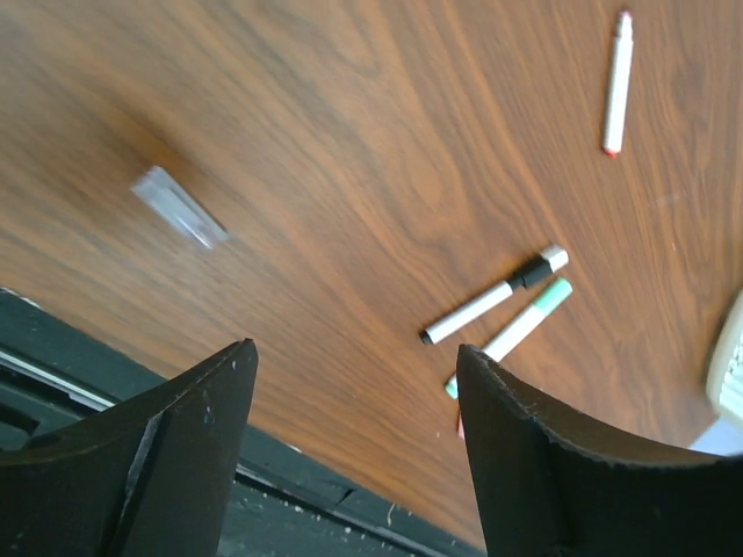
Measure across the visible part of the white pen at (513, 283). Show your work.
True size ≈ 12.1 cm
Opposite edges: (423, 341), (566, 250)
Size in pixels = √((566 − 423)² + (341 − 250)²) = 169 px
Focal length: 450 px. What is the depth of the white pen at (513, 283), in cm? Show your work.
Depth = focal length × true size / size in pixels = 450 × 12.1 / 169 = 32.2 cm
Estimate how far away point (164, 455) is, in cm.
8.6
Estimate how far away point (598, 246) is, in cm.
35.0
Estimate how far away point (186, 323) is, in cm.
22.5
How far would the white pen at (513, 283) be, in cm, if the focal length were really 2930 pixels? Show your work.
Depth = focal length × true size / size in pixels = 2930 × 12.1 / 169 = 209.8 cm
